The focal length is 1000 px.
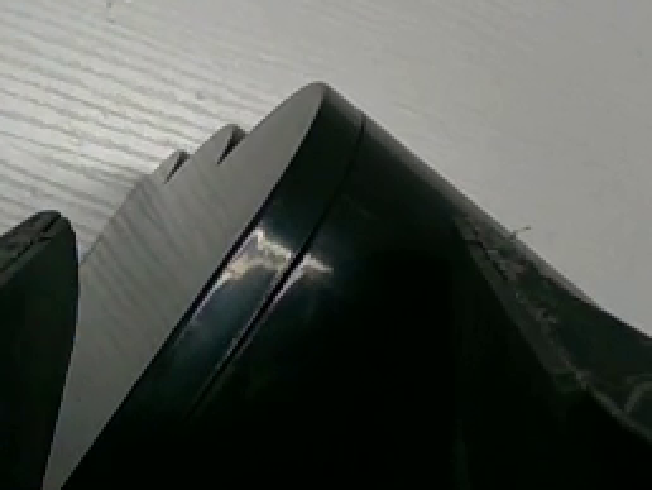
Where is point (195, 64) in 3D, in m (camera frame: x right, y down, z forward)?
(-0.043, -0.060, 0.326)

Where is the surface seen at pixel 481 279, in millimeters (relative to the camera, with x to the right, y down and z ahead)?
(18, 4, 120)

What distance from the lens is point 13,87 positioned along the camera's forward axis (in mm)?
306

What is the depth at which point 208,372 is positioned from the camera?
0.459ft

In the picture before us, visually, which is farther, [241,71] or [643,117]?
[643,117]

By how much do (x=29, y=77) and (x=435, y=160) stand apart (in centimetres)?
14.3

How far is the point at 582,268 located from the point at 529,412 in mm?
288

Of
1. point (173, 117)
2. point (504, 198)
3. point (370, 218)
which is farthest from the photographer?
point (504, 198)

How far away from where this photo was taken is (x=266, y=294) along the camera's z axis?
0.144m

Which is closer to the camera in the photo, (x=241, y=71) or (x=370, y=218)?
(x=370, y=218)

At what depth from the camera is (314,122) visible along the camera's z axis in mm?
163

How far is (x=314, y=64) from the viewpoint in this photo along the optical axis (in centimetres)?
34.0

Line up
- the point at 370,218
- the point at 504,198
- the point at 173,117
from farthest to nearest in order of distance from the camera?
1. the point at 504,198
2. the point at 173,117
3. the point at 370,218

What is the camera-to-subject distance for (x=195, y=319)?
14.2 centimetres

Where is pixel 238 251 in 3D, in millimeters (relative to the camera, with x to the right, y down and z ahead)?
(-13, 1, 146)

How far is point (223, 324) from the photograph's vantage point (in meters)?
0.142

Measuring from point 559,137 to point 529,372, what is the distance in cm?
28.9

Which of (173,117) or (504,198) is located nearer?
(173,117)

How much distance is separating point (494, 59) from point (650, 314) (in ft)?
0.374

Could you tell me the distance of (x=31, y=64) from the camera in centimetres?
30.8

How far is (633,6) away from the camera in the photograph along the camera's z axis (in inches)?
15.14

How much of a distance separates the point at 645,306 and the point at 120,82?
8.38 inches

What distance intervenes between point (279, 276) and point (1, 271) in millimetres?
42
